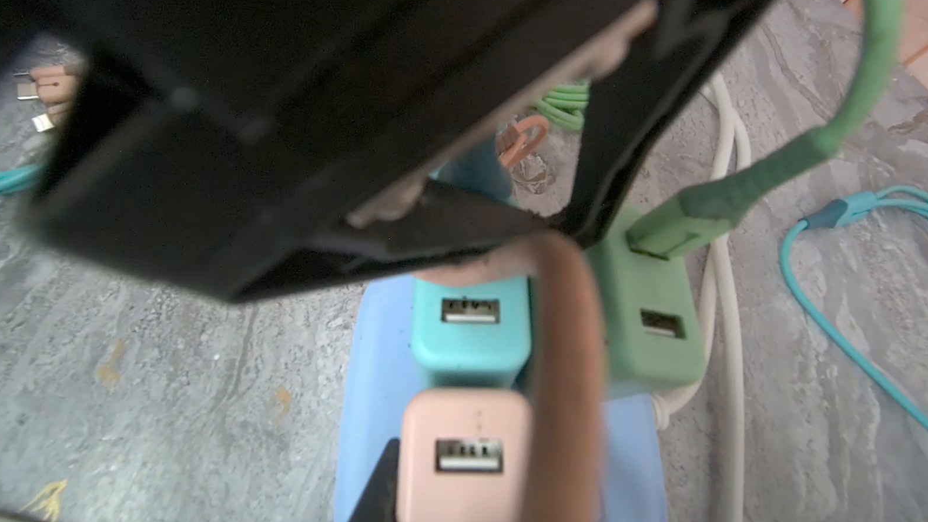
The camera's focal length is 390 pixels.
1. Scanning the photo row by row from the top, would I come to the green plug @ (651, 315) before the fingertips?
Yes.
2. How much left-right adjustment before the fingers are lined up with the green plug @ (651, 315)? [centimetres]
4.4 centimetres right, roughly.
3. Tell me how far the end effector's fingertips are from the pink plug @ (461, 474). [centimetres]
2.8 centimetres from the fingertips.
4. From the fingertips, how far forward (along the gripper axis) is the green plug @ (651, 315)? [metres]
0.007 metres.
